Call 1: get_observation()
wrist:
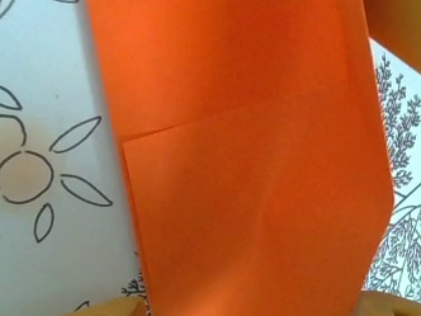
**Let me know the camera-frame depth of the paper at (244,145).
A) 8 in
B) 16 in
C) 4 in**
C

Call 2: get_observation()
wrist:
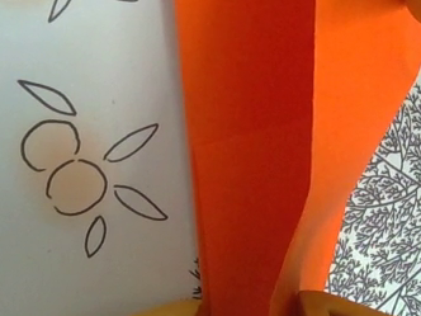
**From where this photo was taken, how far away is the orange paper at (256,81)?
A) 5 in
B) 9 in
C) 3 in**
C

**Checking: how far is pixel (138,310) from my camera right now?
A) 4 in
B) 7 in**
A

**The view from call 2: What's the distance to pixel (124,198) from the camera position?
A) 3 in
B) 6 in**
A

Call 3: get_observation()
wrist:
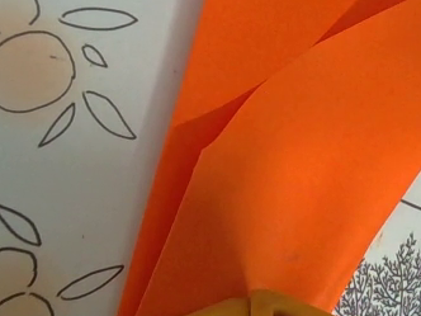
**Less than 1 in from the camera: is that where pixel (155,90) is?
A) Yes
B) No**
B

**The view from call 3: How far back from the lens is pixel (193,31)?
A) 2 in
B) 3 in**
B

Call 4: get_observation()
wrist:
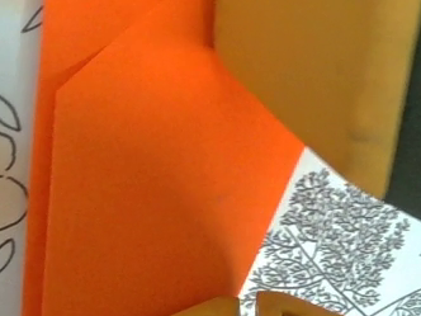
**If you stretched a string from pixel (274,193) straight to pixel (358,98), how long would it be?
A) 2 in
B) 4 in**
A

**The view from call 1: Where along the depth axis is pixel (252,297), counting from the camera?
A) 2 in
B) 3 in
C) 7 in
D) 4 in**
D

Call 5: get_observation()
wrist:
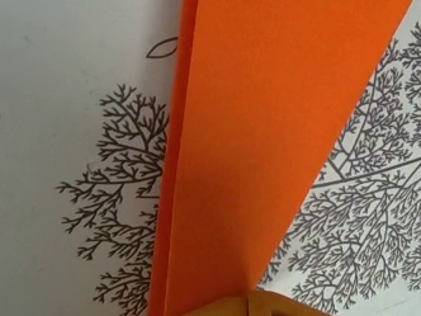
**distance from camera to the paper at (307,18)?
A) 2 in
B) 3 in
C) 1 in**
B

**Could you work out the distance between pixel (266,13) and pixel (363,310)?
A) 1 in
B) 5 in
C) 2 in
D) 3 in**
D

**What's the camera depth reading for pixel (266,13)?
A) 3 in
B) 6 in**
A

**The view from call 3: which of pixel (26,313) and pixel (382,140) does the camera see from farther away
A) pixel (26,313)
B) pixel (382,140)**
B

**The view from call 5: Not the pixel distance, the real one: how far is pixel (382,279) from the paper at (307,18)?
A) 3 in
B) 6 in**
A

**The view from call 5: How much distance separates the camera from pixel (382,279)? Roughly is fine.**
5 in.

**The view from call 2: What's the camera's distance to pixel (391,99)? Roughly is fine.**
4 in.

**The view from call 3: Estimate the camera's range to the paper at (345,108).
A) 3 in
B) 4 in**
B

